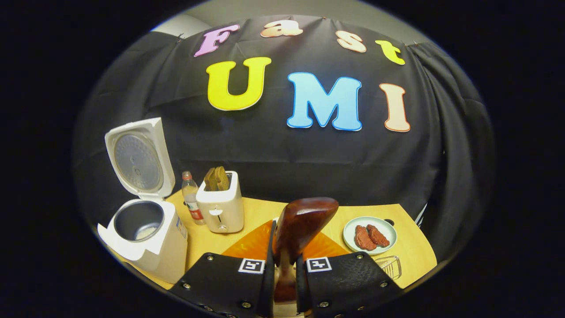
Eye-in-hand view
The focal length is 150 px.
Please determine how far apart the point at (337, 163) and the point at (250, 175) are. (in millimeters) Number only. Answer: 419
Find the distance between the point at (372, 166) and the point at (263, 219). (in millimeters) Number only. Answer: 569
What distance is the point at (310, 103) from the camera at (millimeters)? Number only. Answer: 577
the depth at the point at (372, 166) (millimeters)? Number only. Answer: 610
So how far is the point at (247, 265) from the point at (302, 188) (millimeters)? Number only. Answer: 632
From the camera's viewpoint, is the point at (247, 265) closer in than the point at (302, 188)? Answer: Yes.
